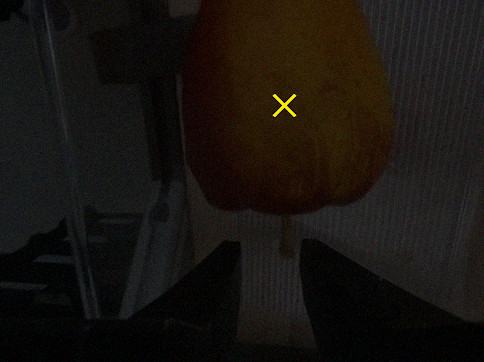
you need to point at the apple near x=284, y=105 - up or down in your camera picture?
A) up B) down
A
